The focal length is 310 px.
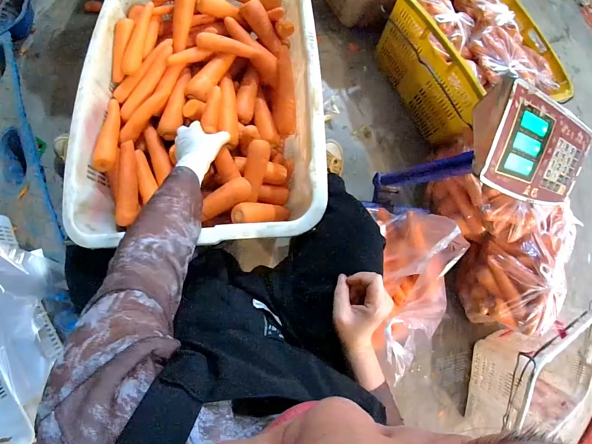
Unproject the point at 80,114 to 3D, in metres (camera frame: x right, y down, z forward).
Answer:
(-0.397, -0.218, 0.461)

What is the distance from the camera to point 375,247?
19.15 inches

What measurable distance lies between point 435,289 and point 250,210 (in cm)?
47.8

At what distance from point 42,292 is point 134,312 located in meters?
0.537

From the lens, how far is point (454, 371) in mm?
947

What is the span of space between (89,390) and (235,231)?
0.351 m

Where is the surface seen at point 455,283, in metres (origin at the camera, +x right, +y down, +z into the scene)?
(0.525, 0.184, 0.900)

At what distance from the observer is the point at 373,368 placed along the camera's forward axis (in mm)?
413

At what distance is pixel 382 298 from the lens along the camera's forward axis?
0.388 meters

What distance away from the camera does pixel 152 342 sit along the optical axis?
197 mm

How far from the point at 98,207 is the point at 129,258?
305mm

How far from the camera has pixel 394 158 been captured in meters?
0.930

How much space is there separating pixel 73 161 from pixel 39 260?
11.80 inches

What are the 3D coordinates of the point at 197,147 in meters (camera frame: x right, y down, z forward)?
(-0.173, -0.138, 0.531)

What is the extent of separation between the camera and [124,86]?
58.0 centimetres

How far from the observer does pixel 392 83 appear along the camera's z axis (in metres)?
0.941

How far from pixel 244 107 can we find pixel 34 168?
616mm

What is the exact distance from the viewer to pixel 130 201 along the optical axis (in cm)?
58.0
